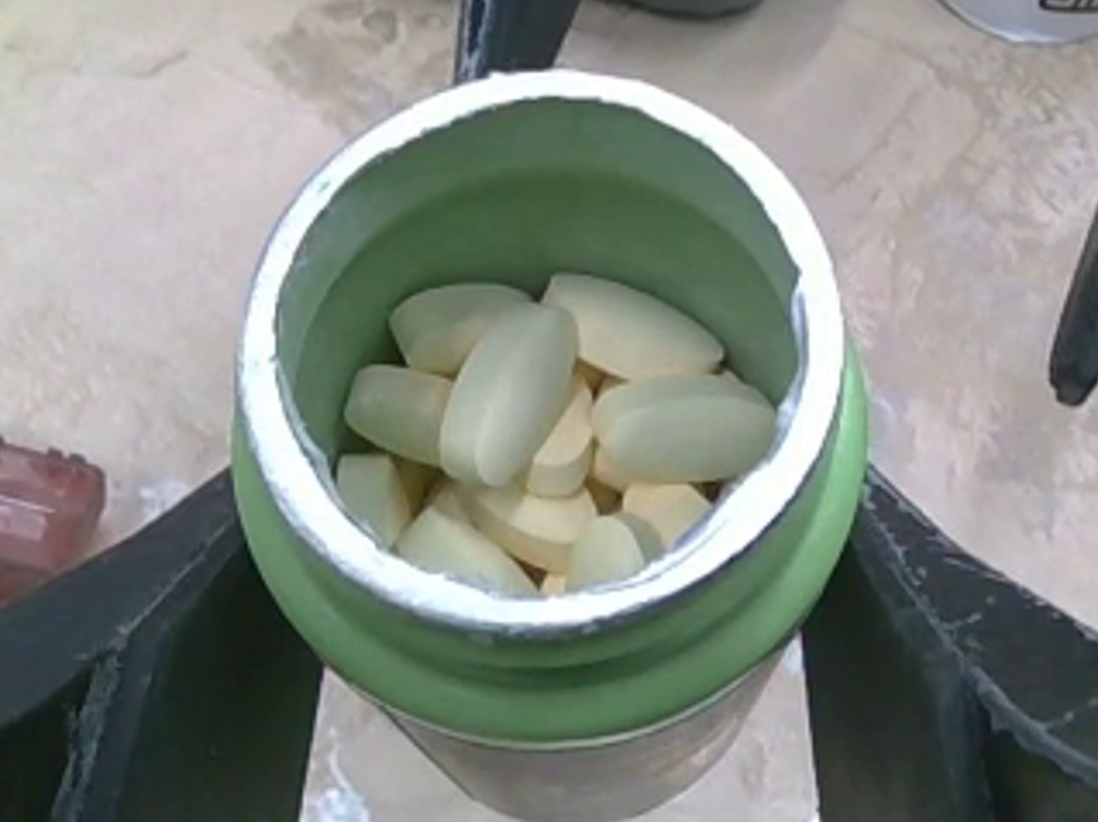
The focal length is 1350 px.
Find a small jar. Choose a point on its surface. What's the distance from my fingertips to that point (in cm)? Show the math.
Where the fingertips would meet: pixel (567, 483), depth: about 14.8 cm
Small jar: pixel (576, 706), depth: about 9.6 cm
Forward = object depth - fingertip depth = 9.6 - 14.8 = -5.2 cm
Right of the fingertips: about 0.4 cm
Down from the fingertips: about 0.8 cm
Straight-line distance = sqrt(forward^2 + right^2 + down^2) = sqrt((-5.2)^2 + 0.4^2 + 0.8^2) = 5.3 cm
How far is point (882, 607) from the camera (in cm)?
10.0
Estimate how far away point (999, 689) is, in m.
0.082
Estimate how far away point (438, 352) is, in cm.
12.3
